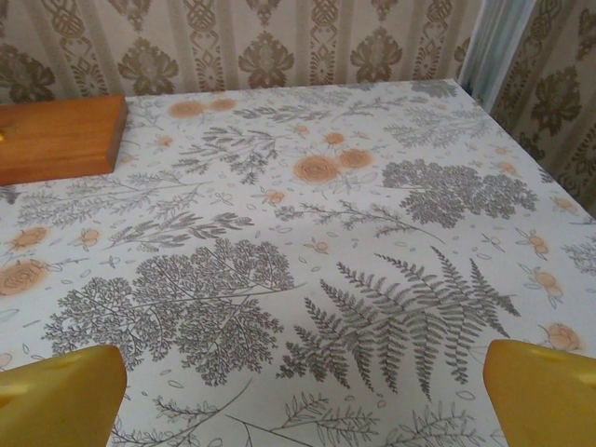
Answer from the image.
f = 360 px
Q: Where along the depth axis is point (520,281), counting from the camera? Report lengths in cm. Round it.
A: 25
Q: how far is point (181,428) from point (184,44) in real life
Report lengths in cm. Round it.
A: 40
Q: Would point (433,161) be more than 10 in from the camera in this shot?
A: Yep.
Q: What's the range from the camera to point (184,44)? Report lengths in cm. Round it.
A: 42
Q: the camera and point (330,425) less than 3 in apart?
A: Nope.
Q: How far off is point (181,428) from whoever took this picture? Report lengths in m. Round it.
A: 0.18
